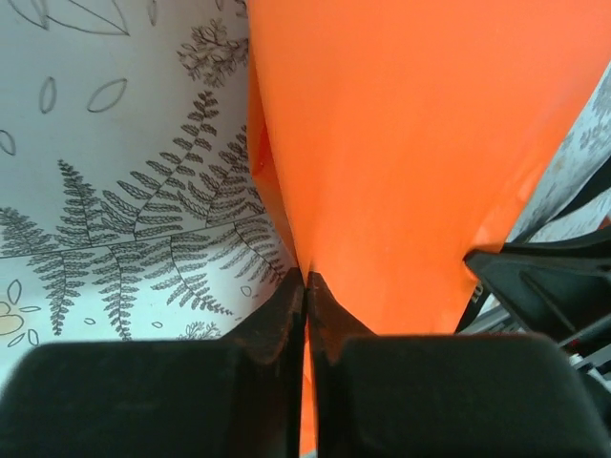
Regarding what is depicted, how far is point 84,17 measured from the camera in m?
0.09

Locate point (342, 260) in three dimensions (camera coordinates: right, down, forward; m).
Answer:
(0.019, 0.015, 0.180)

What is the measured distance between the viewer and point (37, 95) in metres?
0.09

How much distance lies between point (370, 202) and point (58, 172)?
0.402ft

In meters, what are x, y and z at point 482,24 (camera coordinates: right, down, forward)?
(0.079, -0.090, 0.161)

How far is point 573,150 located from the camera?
34.0 centimetres

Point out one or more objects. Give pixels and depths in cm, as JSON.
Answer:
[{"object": "paper", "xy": [410, 143], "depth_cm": 17.1}]

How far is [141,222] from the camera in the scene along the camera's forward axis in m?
0.12

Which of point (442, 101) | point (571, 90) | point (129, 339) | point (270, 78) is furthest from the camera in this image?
point (571, 90)

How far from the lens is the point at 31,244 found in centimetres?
10.6

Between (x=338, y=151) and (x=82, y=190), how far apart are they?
9.0cm

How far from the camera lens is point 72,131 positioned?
98 mm

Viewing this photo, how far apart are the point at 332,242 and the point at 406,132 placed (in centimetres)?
5.9

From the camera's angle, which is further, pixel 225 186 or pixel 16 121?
pixel 225 186

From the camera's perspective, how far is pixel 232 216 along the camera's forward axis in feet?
0.47

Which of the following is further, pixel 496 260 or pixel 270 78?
pixel 496 260

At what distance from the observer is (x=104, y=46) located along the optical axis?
93mm
